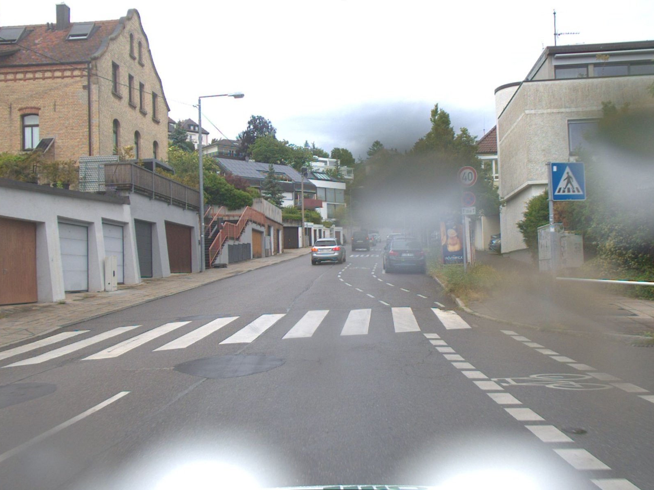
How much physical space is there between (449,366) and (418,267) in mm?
20722

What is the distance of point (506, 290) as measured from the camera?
1736cm

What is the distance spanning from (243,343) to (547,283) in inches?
487

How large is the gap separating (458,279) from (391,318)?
14.3ft

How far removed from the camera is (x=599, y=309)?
14.3 m

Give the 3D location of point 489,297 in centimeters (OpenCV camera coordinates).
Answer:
(427, 133, 1732)

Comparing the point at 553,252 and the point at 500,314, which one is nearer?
the point at 500,314

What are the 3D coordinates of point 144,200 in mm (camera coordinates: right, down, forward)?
(-7525, -1737, 27309)

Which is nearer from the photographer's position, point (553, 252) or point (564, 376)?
point (564, 376)

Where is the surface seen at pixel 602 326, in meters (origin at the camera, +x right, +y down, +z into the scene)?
(5.26, 1.49, 12.51)

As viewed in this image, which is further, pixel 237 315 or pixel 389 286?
pixel 389 286

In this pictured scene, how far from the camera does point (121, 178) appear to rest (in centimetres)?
2580

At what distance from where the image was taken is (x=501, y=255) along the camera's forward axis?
36913 millimetres

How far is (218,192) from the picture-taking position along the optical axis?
170 feet

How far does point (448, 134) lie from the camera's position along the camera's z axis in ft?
102

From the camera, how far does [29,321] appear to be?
1559cm

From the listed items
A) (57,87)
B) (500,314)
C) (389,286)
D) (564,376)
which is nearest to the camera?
(564,376)

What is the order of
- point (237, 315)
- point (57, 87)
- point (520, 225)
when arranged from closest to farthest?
point (237, 315) < point (520, 225) < point (57, 87)

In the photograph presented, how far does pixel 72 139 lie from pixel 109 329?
903 inches

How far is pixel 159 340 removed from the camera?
1205cm

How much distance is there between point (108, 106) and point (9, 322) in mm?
22205

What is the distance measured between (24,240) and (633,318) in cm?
1570

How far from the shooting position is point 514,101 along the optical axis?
100 feet
